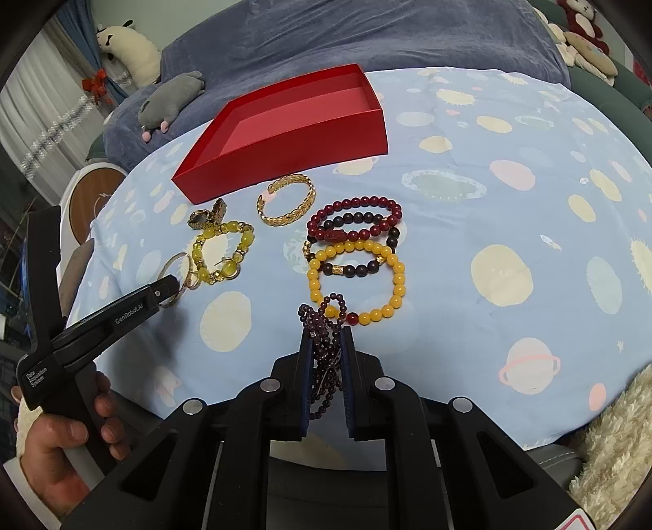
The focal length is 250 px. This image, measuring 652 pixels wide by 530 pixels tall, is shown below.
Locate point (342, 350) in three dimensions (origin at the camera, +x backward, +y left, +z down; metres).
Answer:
(-0.098, -0.006, 0.031)

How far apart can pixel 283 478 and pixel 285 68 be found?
1.164m

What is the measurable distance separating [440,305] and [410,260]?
3.8cm

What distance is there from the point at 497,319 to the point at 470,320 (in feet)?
0.061

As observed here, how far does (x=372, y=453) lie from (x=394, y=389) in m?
0.073

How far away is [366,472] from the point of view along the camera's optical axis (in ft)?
0.352

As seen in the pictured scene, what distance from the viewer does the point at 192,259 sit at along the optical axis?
0.227 m

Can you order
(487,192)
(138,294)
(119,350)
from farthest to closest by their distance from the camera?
(119,350)
(487,192)
(138,294)

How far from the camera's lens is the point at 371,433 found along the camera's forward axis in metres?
0.062

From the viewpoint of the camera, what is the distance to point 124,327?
0.112 meters

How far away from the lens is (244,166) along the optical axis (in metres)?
0.235

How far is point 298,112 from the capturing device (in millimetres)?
338

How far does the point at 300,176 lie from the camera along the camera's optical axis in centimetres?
23.1

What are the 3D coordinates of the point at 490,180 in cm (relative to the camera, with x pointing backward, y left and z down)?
(-17.7, -14.2, -8.2)

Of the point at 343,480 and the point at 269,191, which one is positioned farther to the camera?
the point at 269,191

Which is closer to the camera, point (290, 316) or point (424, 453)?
point (424, 453)

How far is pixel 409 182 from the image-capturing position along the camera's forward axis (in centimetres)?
19.9
